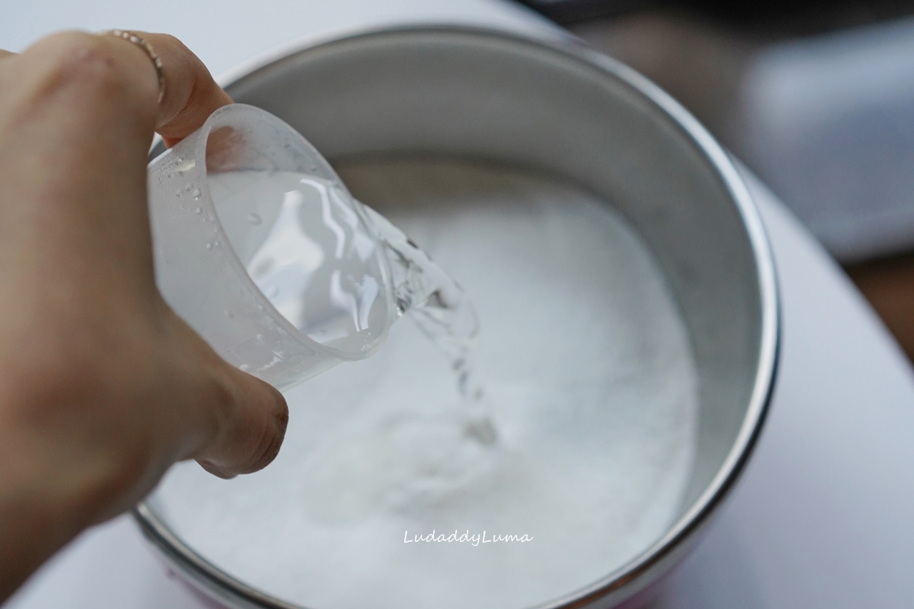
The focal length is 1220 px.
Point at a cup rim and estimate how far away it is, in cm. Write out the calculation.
Pixel: (233, 253)
Edge pixels: (209, 116), (361, 358)
Size in the image = √((361 - 209)² + (358 - 116)²) = 286 px
Actual size ≈ 5.9 cm
Distance = focal length · actual size / size in the image = 1220 · 5.9 / 286 = 25.2 cm
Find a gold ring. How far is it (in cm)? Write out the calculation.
Pixel: (144, 48)
Edge pixels: (120, 29), (165, 95)
Size in the image = √((165 - 120)² + (95 - 29)²) = 80 px
Actual size ≈ 1.6 cm
Distance = focal length · actual size / size in the image = 1220 · 1.6 / 80 = 24.4 cm
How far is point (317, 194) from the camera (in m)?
0.34
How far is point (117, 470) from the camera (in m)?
0.20
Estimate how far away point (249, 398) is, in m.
0.23
